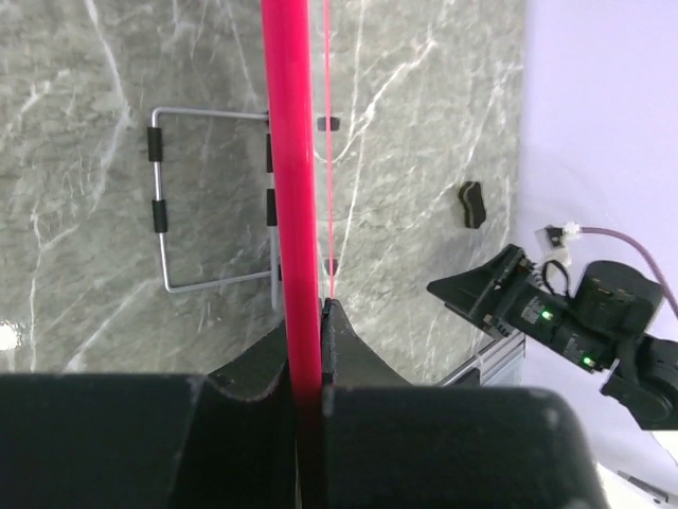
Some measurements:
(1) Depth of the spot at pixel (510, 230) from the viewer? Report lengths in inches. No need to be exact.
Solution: 30 in
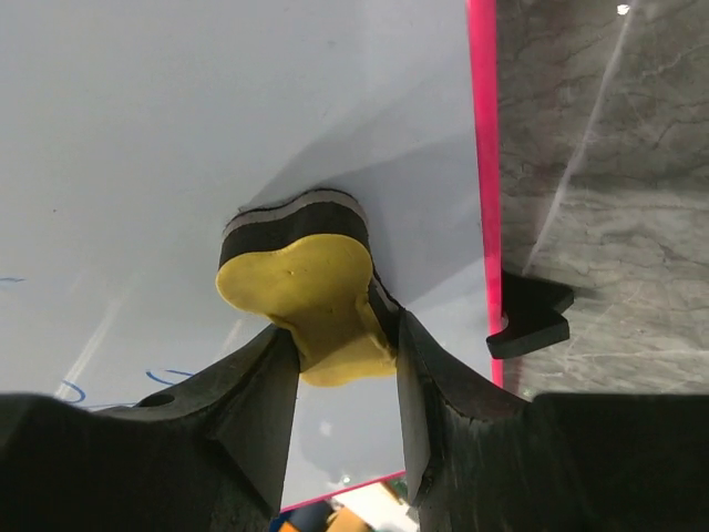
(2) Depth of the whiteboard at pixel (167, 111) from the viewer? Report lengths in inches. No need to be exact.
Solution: 4 in
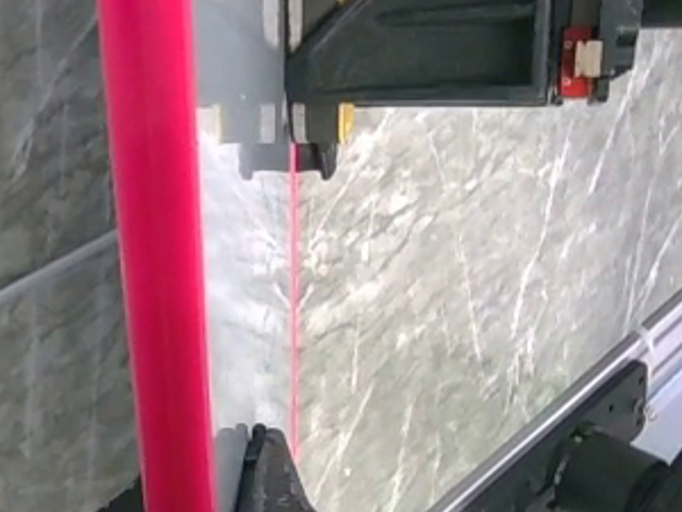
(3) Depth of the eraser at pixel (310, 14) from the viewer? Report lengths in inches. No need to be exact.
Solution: 11 in
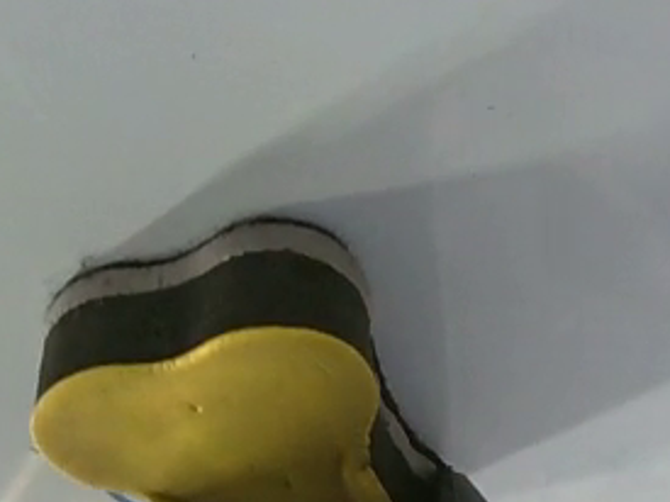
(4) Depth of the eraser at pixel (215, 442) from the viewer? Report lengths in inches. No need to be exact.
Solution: 4 in
